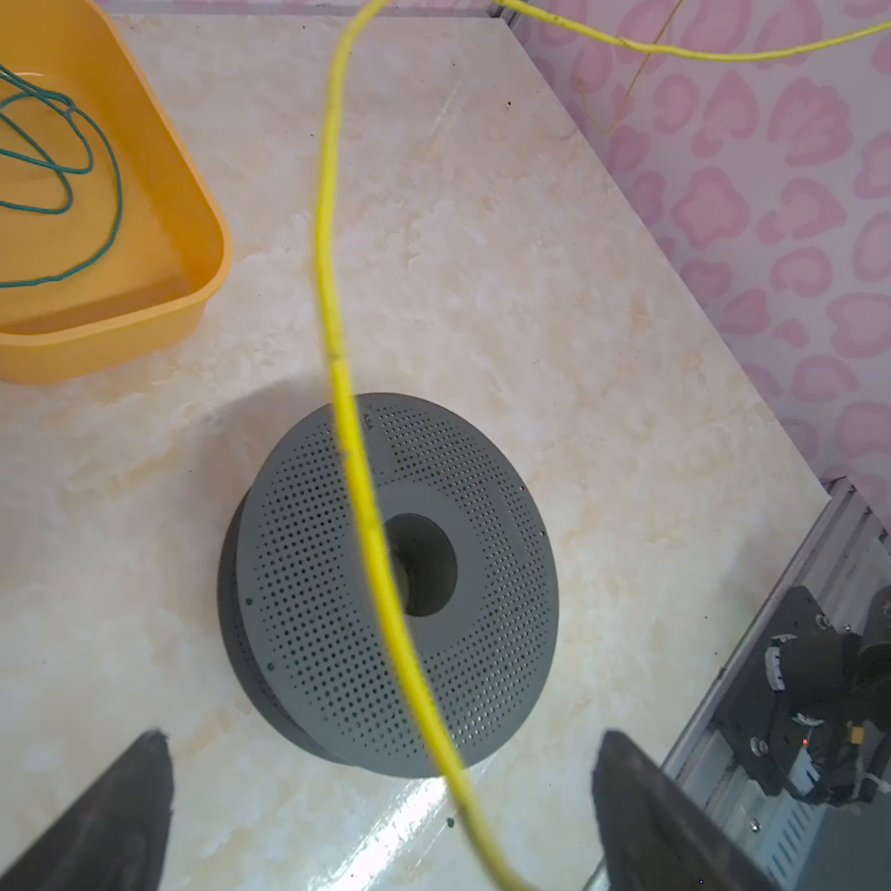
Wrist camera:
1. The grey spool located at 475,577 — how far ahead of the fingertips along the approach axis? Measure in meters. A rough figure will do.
Roughly 0.19 meters.
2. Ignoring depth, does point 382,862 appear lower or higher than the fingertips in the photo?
In the photo, point 382,862 appears lower than the fingertips.
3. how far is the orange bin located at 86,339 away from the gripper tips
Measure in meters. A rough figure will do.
0.26 meters, roughly.
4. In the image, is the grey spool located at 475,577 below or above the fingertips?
The grey spool located at 475,577 appears above the fingertips in the image.
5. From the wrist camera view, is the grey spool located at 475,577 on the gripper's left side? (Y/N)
N
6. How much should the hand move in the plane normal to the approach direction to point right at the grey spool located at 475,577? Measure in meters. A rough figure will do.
Move the gripper 0.06 meters to the right and 0.12 meters down.
